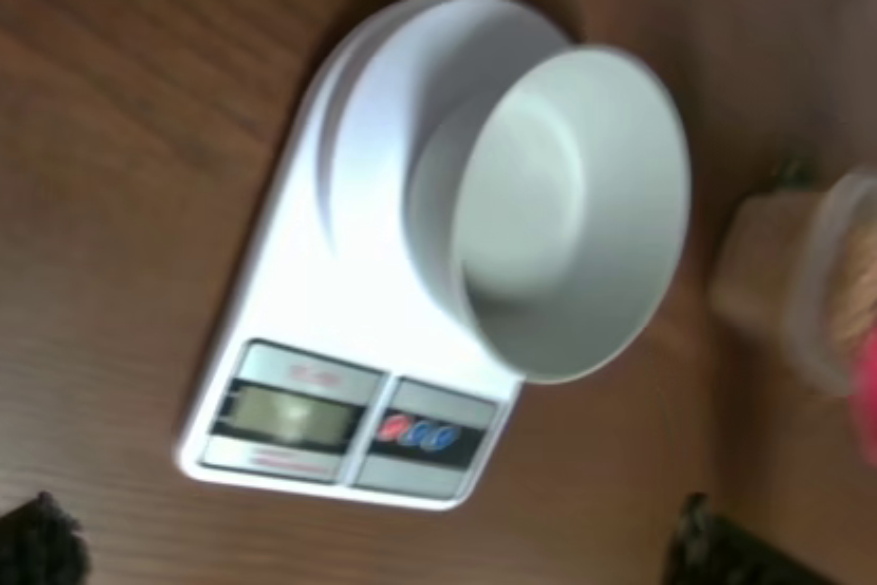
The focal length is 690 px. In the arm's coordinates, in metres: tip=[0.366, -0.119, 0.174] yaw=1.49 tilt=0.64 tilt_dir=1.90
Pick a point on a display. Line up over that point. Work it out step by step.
Display: at (296, 419)
Where the gripper would land: (87, 305)
Offset right in the image ≈ 0.072 m
Offset up in the image ≈ -0.052 m
Image right, in the arm's axes = (cos(yaw), sin(yaw)) = (cos(1.49), sin(1.49)) = (0.081, 0.997)
Image up, in the arm's axes = (-sin(yaw), cos(yaw)) = (-0.997, 0.081)
Move = offset right * image right + offset up * image up = 0.072 * (0.081, 0.997) + (-0.052) * (-0.997, 0.081) = (0.058, 0.068) m
New position = tip + move = (0.366, -0.119) + (0.058, 0.068) = (0.424, -0.051) m
Distance to move = sqrt(0.058^2 + 0.068^2) = 0.089 m
Lined up to begin with (within 0.02 m)? 0.089 >= 0.02, so no
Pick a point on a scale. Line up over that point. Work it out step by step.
Scale: at (358, 395)
Where the gripper would land: (87, 305)
Offset right in the image ≈ 0.100 m
Offset up in the image ≈ -0.047 m
Image right, in the arm's axes = (cos(yaw), sin(yaw)) = (cos(1.49), sin(1.49)) = (0.081, 0.997)
Image up, in the arm's axes = (-sin(yaw), cos(yaw)) = (-0.997, 0.081)
Move = offset right * image right + offset up * image up = 0.100 * (0.081, 0.997) + (-0.047) * (-0.997, 0.081) = (0.055, 0.096) m
New position = tip + move = (0.366, -0.119) + (0.055, 0.096) = (0.421, -0.023) m
Distance to move = sqrt(0.055^2 + 0.096^2) = 0.111 m
Lined up to begin with (within 0.02 m)? 0.111 >= 0.02, so no
